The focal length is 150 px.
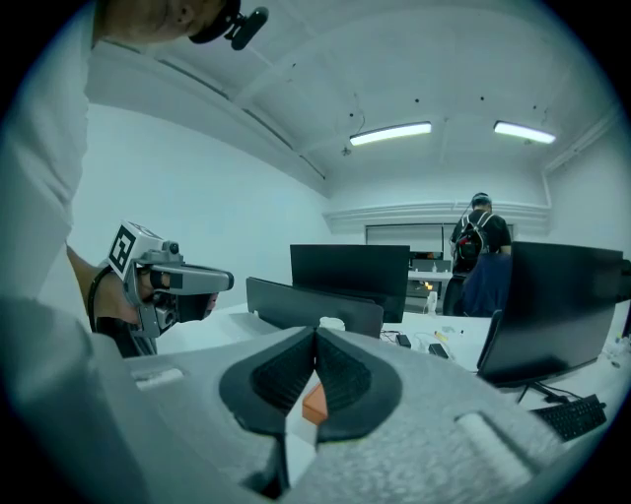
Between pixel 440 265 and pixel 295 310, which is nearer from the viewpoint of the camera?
pixel 295 310

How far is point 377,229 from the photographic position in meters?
3.554

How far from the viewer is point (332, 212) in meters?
3.441

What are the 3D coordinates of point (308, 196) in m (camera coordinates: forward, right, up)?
(3.053, -0.190, 1.173)

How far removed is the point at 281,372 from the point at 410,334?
86.5 cm

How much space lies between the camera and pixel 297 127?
2319 mm

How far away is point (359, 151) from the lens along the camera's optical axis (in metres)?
2.827

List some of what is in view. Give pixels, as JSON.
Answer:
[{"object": "box", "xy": [314, 403]}, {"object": "backpack", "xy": [480, 237]}]

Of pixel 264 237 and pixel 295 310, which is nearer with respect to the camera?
pixel 295 310

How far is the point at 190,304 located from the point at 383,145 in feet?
11.850

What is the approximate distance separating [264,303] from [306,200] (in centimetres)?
257.5

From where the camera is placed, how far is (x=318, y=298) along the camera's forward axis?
23.98 inches

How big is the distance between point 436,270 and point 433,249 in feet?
1.915

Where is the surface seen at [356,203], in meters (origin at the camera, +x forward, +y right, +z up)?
(3.378, 0.936, 1.144)

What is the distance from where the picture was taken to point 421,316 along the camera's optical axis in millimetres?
851

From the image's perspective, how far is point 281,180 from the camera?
7.821 feet

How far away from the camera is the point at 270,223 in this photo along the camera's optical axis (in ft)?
7.062

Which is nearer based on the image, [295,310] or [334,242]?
[295,310]
